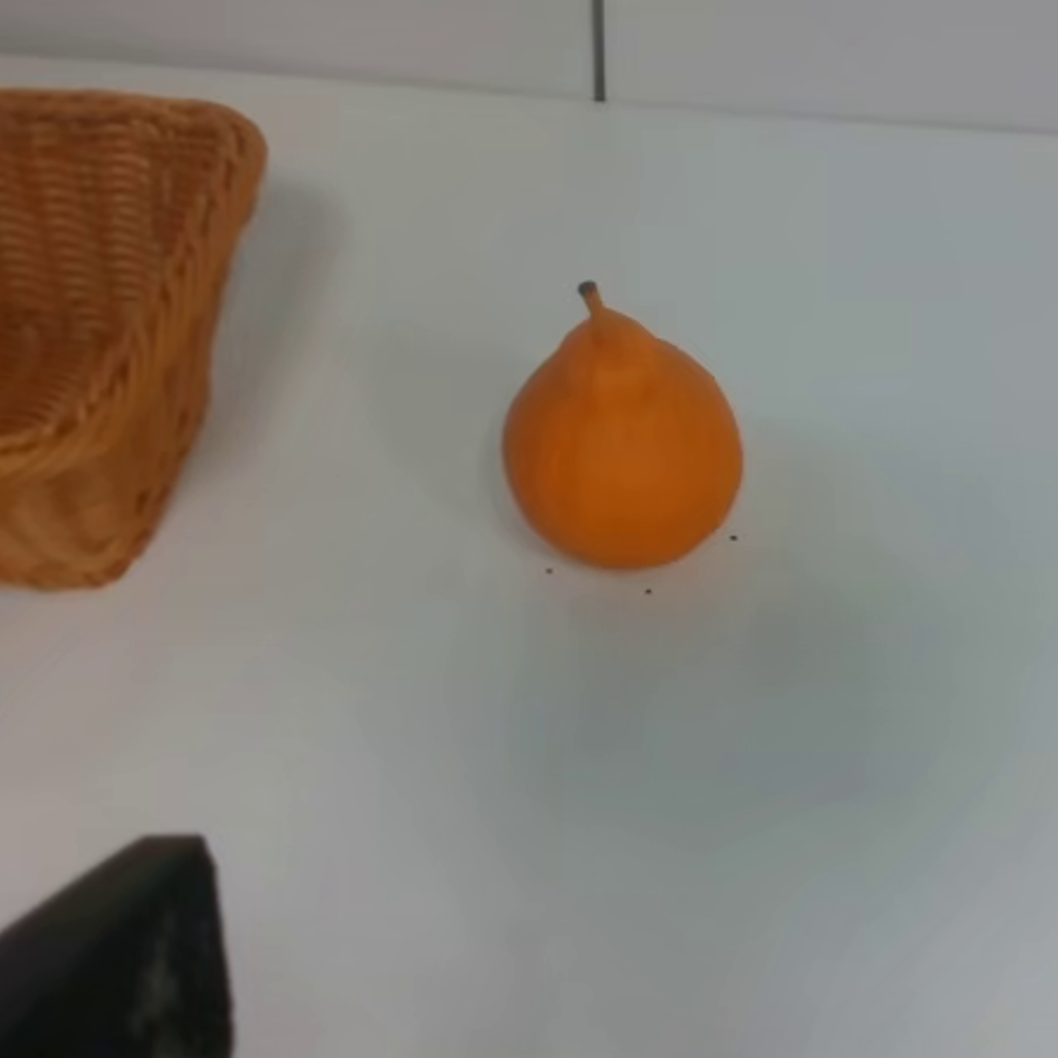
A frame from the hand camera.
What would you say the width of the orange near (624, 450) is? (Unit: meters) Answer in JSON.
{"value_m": 0.081}
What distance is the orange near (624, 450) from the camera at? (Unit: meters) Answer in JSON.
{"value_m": 0.447}
